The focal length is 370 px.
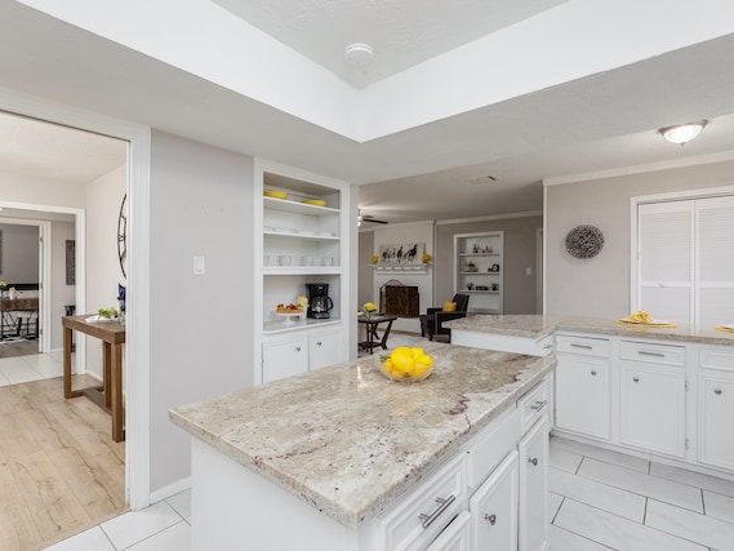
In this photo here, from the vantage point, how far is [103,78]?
1.57m

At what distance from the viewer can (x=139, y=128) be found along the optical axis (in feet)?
6.86

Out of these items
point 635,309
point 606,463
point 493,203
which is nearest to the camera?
point 606,463

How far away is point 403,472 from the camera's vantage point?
0.75m

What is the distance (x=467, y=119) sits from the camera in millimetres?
2005

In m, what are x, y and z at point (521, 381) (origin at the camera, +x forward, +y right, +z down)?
(1.38, 0.58, 0.40)

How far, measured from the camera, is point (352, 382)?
139 cm

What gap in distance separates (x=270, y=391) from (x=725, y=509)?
269 cm

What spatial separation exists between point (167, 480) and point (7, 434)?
1.86 meters

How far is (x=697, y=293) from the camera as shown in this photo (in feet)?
12.1

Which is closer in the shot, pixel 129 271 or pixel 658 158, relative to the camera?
pixel 129 271

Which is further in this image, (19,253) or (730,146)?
(19,253)

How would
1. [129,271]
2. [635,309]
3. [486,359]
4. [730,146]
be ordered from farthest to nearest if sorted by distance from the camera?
[635,309] → [730,146] → [129,271] → [486,359]

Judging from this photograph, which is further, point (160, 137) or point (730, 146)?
point (730, 146)

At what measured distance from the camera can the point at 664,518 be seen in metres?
2.02

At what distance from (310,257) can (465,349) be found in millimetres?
1996

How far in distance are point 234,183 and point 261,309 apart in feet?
3.07

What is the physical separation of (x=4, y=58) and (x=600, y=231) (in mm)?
4927

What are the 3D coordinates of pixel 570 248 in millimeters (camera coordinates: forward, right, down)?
(4326, 2404, -320)

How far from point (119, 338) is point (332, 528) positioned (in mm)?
2666

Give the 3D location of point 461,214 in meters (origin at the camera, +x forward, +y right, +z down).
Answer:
(7.37, 1.89, -1.22)

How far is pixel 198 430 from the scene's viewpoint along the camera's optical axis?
0.99 m

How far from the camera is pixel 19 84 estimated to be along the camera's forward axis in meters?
1.63
